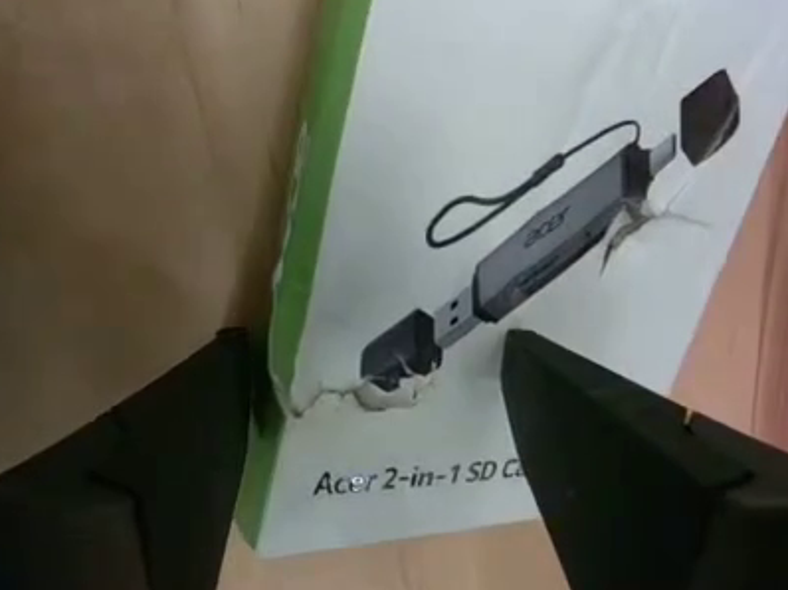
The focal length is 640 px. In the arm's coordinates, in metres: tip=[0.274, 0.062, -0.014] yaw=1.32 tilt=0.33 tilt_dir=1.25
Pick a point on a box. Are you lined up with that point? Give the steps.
Box: at (551, 181)
Spot straight below the gripper: (379, 357)
Gap right in the picture ≈ 0.023 m
Gap up in the picture ≈ 0.031 m
Picture right, in the arm's axes = (cos(yaw), sin(yaw)) = (cos(1.32), sin(1.32)) = (0.248, 0.969)
Picture up, in the arm's axes = (-sin(yaw), cos(yaw)) = (-0.969, 0.248)
Move = gap right * picture right + gap up * picture up = 0.023 * (0.248, 0.969) + 0.031 * (-0.969, 0.248) = (-0.024, 0.030) m
New position = tip + move = (0.274, 0.062) + (-0.024, 0.030) = (0.250, 0.092) m
Length of the move = sqrt((-0.024)^2 + 0.030^2) = 0.038 m
Lined up (within 0.02 m)? 0.038 >= 0.02, so no
